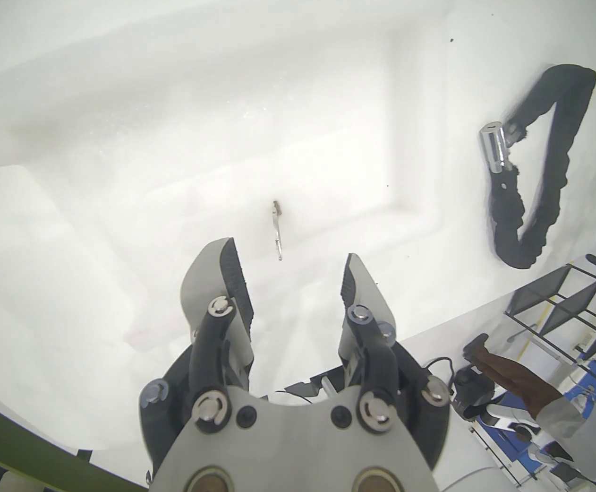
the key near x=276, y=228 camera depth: 7.5 inches
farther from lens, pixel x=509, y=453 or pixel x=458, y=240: Pixel x=509, y=453
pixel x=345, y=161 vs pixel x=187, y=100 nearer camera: Pixel x=187, y=100
